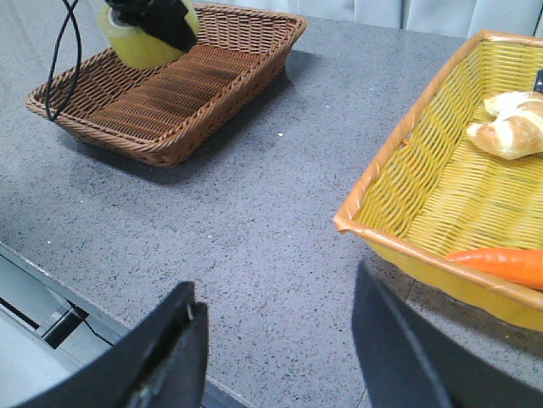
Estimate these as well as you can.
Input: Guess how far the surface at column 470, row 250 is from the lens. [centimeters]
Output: 32.4 cm
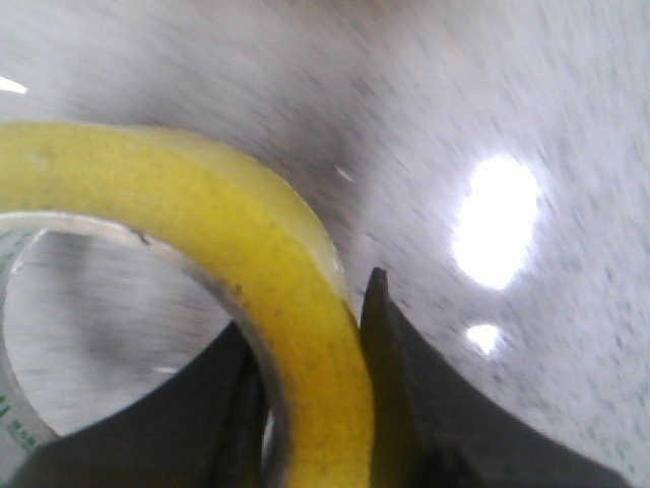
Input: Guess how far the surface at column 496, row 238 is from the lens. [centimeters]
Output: 17.4 cm
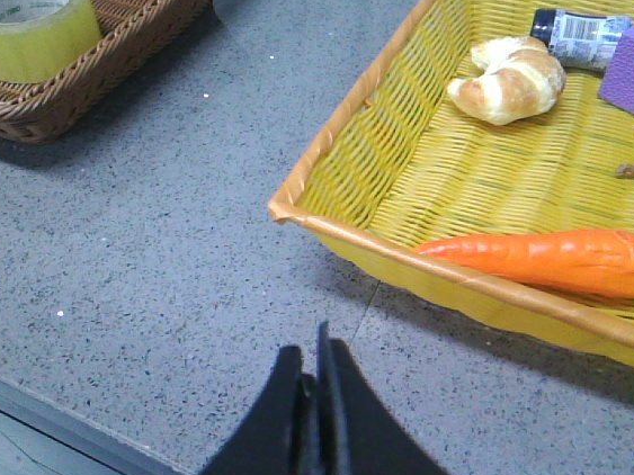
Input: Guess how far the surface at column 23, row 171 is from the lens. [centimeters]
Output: 43.6 cm
